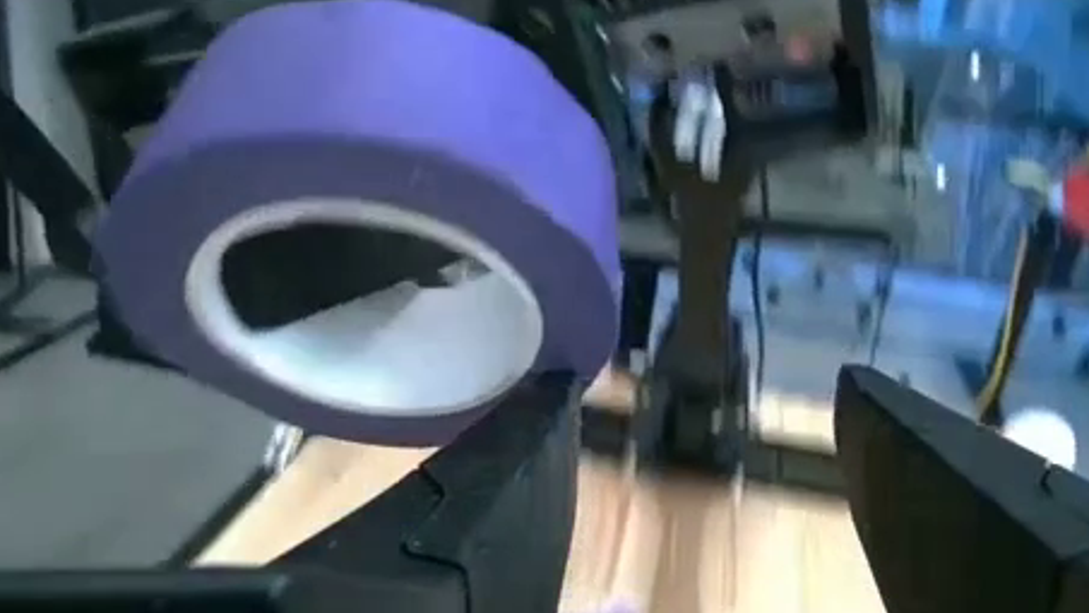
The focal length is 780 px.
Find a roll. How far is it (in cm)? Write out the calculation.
Position in the image: (366, 116)
Endpoints: (163, 120), (616, 332)
Span in the image = √((616 - 163)² + (332 - 120)²) = 500 px
Real span ≈ 6.2 cm
Depth = focal length × real span / span in the image = 780 × 6.2 / 500 = 9.7 cm
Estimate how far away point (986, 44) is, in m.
3.515
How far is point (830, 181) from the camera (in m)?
1.392
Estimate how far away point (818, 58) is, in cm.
16.1
